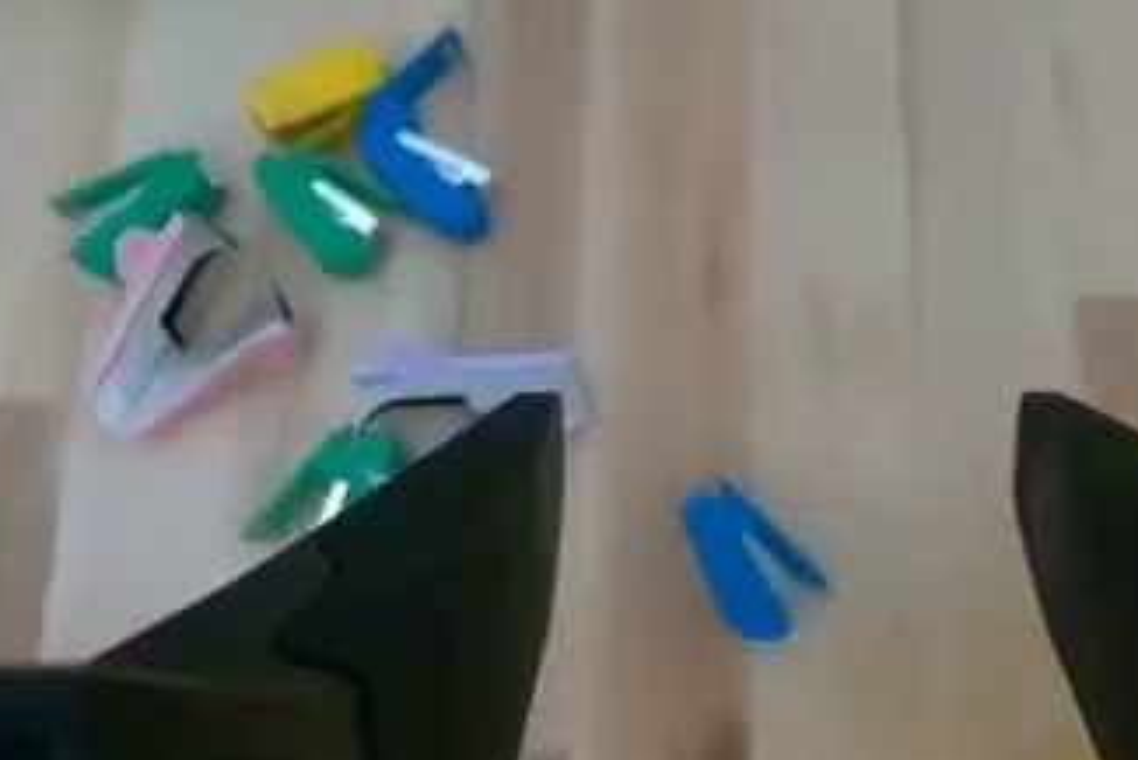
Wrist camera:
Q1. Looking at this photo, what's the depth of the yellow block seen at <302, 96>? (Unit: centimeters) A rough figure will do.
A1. Roughly 29cm.

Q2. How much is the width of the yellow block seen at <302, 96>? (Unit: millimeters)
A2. 33mm, roughly.

